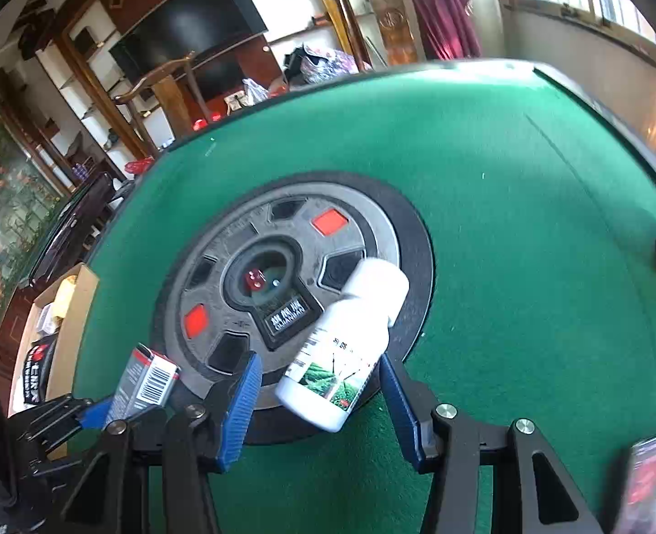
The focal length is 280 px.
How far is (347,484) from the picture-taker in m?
0.101

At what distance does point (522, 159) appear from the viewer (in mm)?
187

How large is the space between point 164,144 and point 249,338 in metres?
2.854

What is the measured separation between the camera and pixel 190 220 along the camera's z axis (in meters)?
0.292

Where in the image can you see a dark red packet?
(650, 485)

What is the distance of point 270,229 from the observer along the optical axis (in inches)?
8.90

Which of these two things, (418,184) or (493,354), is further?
(418,184)

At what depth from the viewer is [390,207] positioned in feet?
0.646

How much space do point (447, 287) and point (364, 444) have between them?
9.3cm

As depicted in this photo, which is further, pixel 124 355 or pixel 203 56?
pixel 203 56

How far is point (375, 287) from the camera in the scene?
0.129m

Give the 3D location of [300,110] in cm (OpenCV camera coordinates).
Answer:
(-4.1, -25.1, 39.6)

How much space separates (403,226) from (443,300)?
0.061 meters

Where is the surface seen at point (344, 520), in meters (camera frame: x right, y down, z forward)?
(0.009, 0.115, 0.089)

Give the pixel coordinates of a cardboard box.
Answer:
[72,312]

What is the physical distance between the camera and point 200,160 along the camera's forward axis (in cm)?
42.0

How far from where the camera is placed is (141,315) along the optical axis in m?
0.226

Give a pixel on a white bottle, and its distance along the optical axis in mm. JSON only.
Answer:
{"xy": [350, 335], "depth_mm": 112}

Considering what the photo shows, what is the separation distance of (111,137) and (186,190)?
290.5 cm

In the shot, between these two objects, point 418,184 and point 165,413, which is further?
point 418,184
